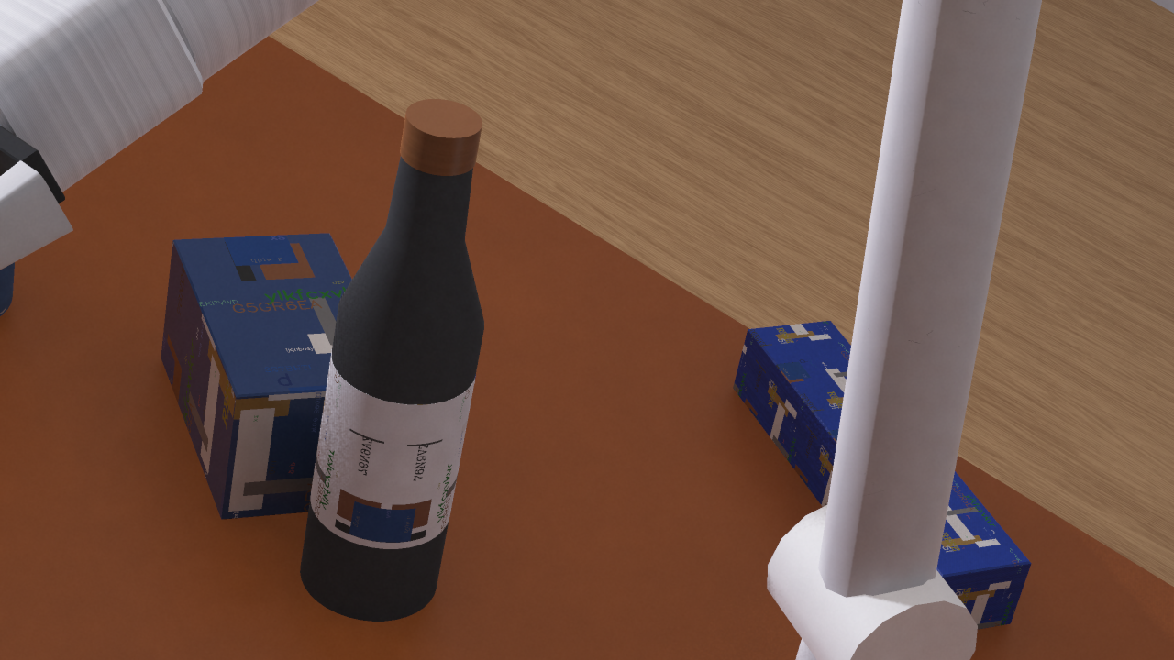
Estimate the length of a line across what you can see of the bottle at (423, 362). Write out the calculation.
Real span ~ 5.9 cm
Edges: (332, 349), (476, 370)
Span in the image = sqrt((476 - 332)**2 + (370 - 349)**2) = 146 px
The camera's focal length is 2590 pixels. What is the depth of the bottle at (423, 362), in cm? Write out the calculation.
Depth = focal length * real span / span in the image = 2590 * 5.9 / 146 = 104.7 cm
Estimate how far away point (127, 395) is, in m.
1.21
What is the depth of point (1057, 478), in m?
2.68
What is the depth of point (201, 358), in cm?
116.0
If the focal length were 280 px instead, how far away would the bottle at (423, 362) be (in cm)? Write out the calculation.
Depth = focal length * real span / span in the image = 280 * 5.9 / 146 = 11.3 cm
